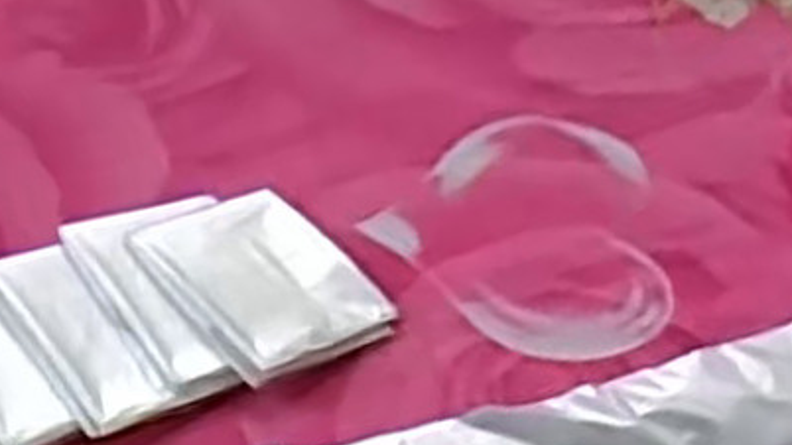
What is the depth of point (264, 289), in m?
0.540
